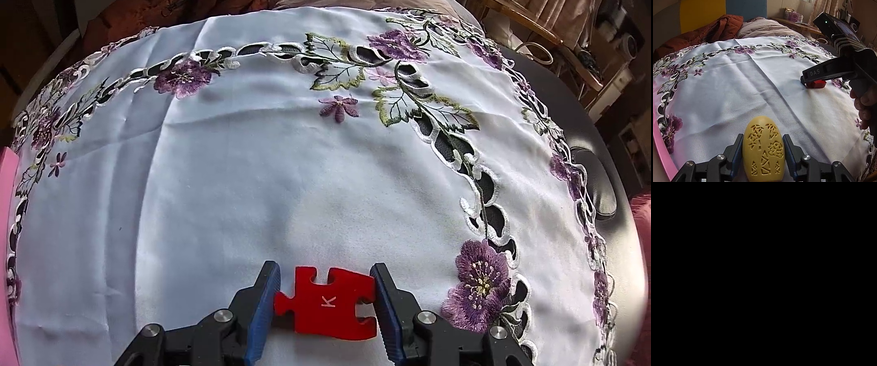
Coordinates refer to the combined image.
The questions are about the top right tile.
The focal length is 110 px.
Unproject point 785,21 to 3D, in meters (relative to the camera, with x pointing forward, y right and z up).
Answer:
(0.907, 0.200, 0.701)

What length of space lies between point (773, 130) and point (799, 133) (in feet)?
0.186

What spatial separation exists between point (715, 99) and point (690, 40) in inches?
23.26

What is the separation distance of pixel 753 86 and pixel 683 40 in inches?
26.22

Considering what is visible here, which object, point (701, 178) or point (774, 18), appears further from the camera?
point (774, 18)

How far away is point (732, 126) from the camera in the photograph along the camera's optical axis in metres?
0.131

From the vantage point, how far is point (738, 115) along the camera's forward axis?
5.73 inches

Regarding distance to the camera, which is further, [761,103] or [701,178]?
[761,103]

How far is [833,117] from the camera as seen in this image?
0.536 feet

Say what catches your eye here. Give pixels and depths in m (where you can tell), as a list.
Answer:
- pink tray (656,125)
- white embroidered tablecloth (730,94): 0.173 m
- brown jacket (709,32): 0.515 m

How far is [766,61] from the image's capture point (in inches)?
10.66

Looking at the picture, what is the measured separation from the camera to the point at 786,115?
0.156 m

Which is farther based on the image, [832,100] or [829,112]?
[832,100]

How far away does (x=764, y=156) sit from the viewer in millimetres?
81

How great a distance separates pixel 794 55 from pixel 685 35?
2.410 feet

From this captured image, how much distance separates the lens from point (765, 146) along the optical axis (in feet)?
0.286

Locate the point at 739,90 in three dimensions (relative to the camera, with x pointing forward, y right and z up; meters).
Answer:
(0.182, -0.044, 0.001)

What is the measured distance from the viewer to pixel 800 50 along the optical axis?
37.4 centimetres
